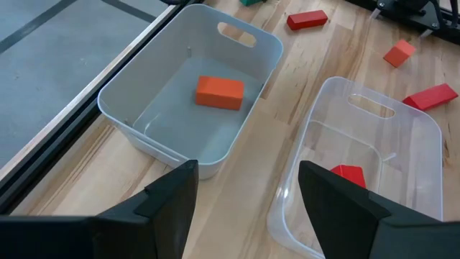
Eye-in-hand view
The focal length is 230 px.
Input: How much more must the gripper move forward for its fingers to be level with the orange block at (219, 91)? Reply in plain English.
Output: Close to 20.8 centimetres.
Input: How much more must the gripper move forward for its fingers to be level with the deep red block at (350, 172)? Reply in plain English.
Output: Close to 14.7 centimetres.
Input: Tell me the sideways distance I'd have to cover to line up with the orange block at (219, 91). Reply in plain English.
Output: 2.7 centimetres left to line up with the orange block at (219, 91).
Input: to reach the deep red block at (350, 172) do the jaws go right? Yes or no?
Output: Yes.
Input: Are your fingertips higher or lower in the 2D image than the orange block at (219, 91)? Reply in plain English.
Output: The fingertips are lower in the 2D image.
